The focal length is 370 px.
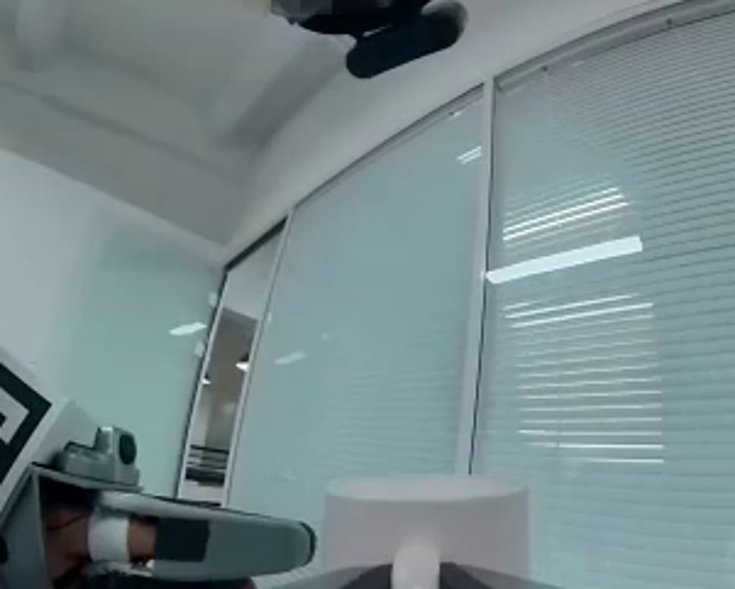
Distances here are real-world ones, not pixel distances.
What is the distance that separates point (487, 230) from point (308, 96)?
244.1 cm

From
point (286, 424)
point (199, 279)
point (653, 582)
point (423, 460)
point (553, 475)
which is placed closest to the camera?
point (653, 582)

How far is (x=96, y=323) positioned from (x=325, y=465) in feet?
6.819

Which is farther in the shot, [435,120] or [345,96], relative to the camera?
[345,96]

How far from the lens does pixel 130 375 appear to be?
89.51 inches

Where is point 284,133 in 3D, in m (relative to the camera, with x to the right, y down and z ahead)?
(-0.638, -1.234, 2.860)

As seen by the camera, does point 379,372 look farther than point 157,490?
No

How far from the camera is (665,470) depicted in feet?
1.328

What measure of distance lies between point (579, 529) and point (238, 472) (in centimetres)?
138.5

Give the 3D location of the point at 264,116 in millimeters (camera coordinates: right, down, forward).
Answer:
(-830, -1443, 2987)

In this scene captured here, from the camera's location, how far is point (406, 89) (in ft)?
5.362

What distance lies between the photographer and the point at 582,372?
0.584 meters

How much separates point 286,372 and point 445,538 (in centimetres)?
135.8

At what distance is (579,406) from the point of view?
55.8 cm

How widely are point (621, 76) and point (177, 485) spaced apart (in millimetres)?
3073

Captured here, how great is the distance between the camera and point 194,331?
8.576ft

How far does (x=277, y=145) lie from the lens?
288.2 cm

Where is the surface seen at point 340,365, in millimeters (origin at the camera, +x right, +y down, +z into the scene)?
(-87, 217, 1145)

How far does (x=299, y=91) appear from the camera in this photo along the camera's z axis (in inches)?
109.51

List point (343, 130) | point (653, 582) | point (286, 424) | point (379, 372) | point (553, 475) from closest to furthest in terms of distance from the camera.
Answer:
point (653, 582) < point (553, 475) < point (379, 372) < point (286, 424) < point (343, 130)

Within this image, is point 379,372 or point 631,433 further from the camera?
point 379,372

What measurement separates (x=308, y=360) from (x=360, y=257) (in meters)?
0.400

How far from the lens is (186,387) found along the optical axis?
247.8 cm
